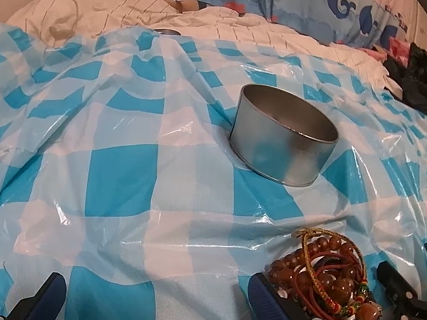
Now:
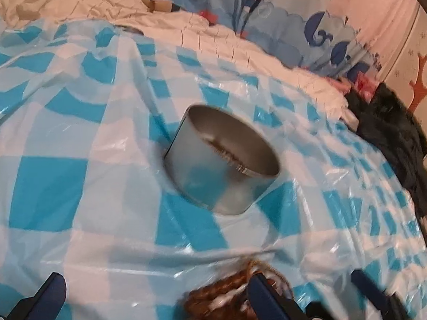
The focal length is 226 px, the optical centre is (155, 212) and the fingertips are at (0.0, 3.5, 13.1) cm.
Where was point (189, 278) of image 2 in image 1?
[269, 248]
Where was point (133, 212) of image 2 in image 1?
[208, 187]
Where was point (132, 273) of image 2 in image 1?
[213, 247]
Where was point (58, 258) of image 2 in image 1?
[138, 238]
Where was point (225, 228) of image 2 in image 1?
[298, 198]
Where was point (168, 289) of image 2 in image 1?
[249, 259]
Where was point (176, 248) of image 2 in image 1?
[254, 217]
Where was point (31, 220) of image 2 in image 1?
[108, 208]
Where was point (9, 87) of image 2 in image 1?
[65, 94]
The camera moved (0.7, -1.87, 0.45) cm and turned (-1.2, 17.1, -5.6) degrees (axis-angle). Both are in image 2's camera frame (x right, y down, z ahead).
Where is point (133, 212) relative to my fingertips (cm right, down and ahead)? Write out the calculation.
Match in image 1: (208, 187)
Lens distortion: small
Corrected for the turn = (208, 187) rotated by (1.2, -17.1, 5.6) degrees = (142, 185)
Parallax in y = 185 - 212 = -27 px
Pixels from centre = 185 - 212 = -27 px
Depth = (focal length * move down - pixels from centre * move ahead) / parallax = (226 * (-1.87) - (-27) * 0.45) / (-27) = (-422.62 - (-12.15)) / (-27) = -410.47 / (-27) = 15.2 cm
Right of the camera = (x - centre x) * depth / focal length = (133 - 155) * 15.2 / 226 = -1.5 cm
Down from the camera = (y - centre y) * depth / focal length = (212 - 212) * 15.2 / 226 = 0.0 cm
From the fingertips = (right, down, depth) - fingertips = (-1.5, 0.0, 15.2) - (0.0, 3.5, 13.1) = (-1.5, -3.5, 2.1) cm
Between the fingers? no
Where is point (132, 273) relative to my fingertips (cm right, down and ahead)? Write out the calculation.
Match in image 1: (213, 247)
Lens distortion: small
Corrected for the turn = (213, 247) rotated by (1.2, -17.1, 5.6) degrees = (141, 243)
Parallax in y = 243 - 273 = -30 px
Pixels from centre = 243 - 212 = 31 px
Depth = (focal length * move down - pixels from centre * move ahead) / parallax = (226 * (-1.87) - 31 * 0.45) / (-30) = (-422.62 - 13.95) / (-30) = -436.57 / (-30) = 14.6 cm
Right of the camera ≈ -1.5 cm
Down from the camera ≈ 4.1 cm
From the fingertips = (right, down, depth) - fingertips = (-1.5, 4.1, 14.6) - (0.0, 3.5, 13.1) = (-1.5, 0.6, 1.5) cm
Between the fingers? maybe
